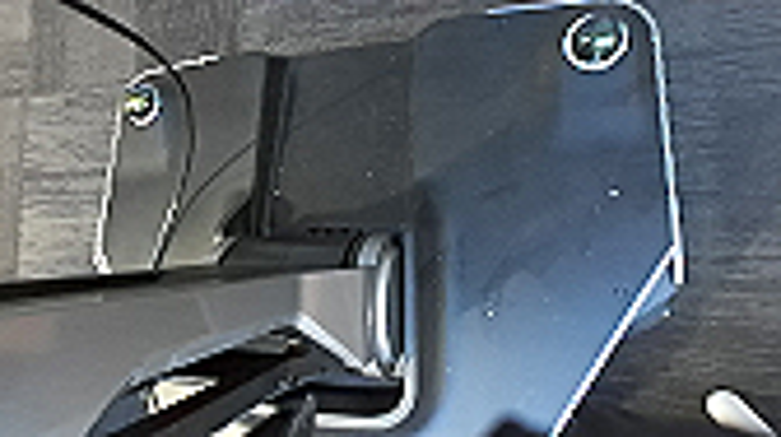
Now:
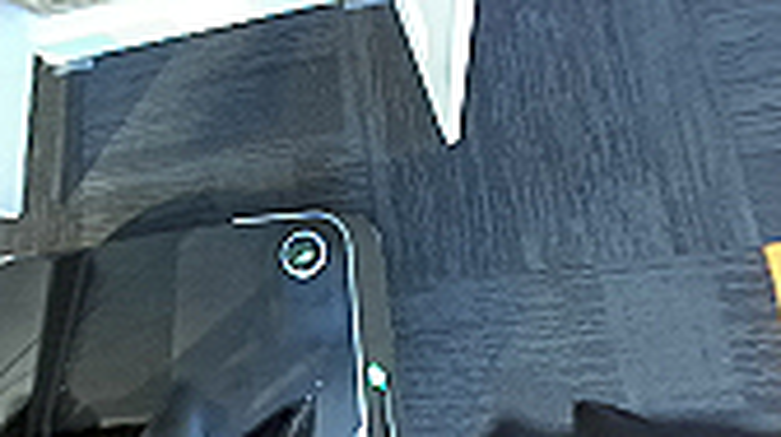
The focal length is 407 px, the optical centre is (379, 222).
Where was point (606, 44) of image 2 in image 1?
out of view
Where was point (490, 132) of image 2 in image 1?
out of view
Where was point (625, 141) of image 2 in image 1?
out of view
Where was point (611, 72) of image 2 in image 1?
out of view
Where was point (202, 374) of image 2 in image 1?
[453, 178]
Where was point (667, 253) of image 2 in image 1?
out of view
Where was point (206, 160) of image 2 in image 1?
out of view
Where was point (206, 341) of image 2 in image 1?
[458, 144]
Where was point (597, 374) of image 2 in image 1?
out of view
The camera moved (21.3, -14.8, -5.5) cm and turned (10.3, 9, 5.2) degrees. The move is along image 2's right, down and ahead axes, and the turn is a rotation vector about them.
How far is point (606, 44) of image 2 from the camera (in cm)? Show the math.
Match in image 1: out of view, so can't triangulate
Depth by eye ≈ 72.9 cm
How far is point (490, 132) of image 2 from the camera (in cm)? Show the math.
Match in image 1: out of view, so can't triangulate
Depth by eye ≈ 74.0 cm
